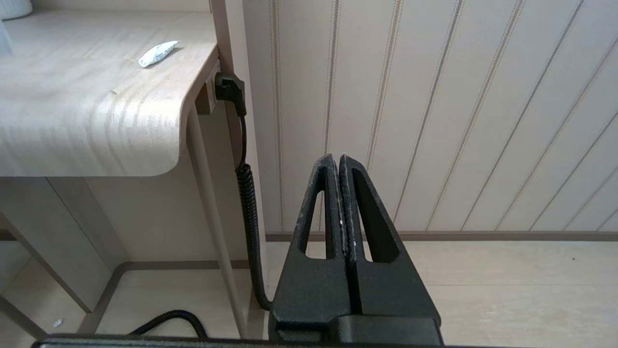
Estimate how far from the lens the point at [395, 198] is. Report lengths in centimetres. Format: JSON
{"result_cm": 90.5}
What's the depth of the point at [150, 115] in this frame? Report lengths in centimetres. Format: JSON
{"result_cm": 28.3}
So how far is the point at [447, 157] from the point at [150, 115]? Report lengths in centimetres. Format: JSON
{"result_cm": 72.4}
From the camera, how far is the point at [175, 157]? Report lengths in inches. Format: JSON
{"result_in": 11.3}
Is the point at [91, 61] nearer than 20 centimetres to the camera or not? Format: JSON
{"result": false}
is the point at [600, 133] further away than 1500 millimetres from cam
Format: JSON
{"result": false}
